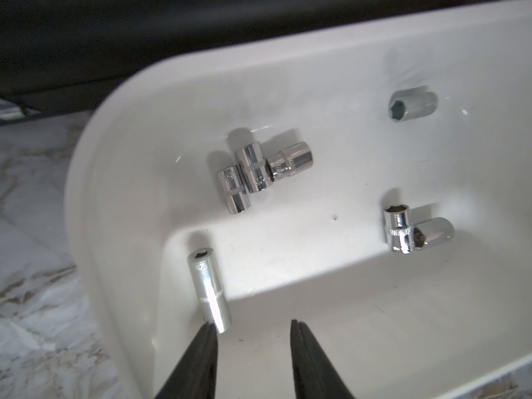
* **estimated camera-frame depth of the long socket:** 5.5 inches
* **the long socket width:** 0.6 inches
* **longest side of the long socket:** 2.1 inches
